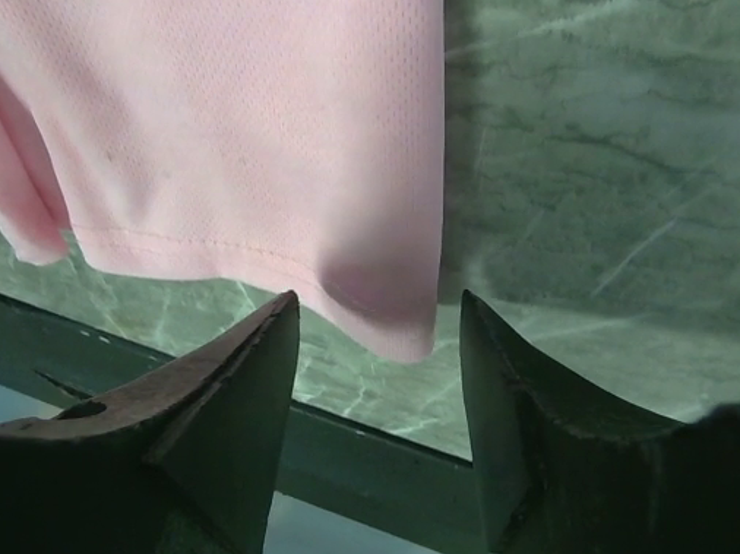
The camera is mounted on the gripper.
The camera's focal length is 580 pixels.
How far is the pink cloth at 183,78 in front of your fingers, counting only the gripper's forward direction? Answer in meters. roughly 0.032 meters
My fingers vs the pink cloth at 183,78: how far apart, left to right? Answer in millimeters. 45 millimeters to the left
